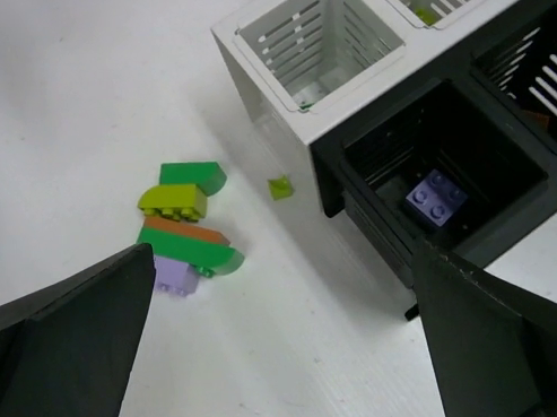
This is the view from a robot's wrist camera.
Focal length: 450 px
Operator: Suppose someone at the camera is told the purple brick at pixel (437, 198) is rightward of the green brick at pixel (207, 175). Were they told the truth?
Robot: yes
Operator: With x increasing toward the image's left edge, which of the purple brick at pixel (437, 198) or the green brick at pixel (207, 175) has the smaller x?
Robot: the purple brick
